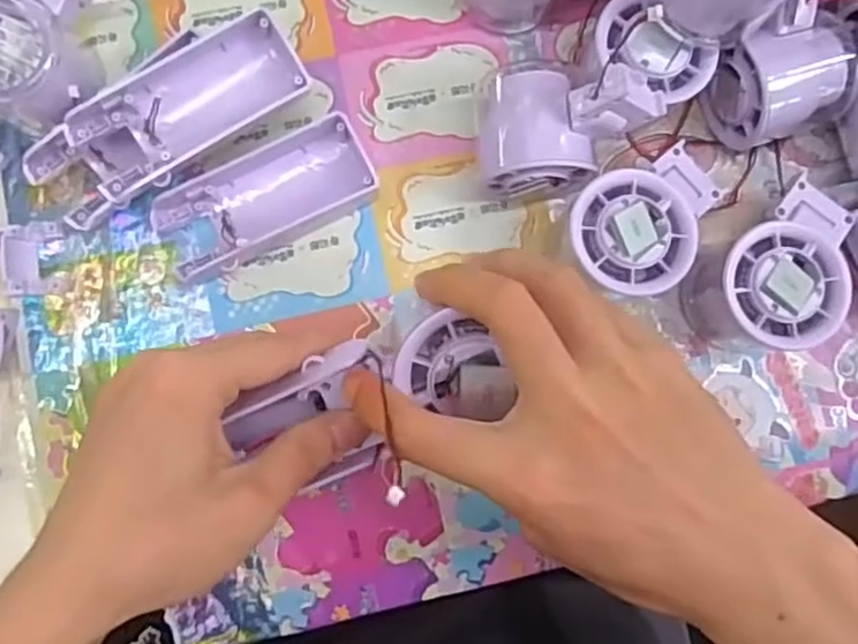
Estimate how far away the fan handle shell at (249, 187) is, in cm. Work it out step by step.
Endpoints: (157, 238), (359, 141)
True size ≈ 11.3 cm
Apparent size = √((359 − 157)² + (238 − 141)²) = 224 px
Focal length ≈ 750 px
Distance from the camera = focal length × true size ÷ apparent size = 750 × 11.3 ÷ 224 = 37.8 cm
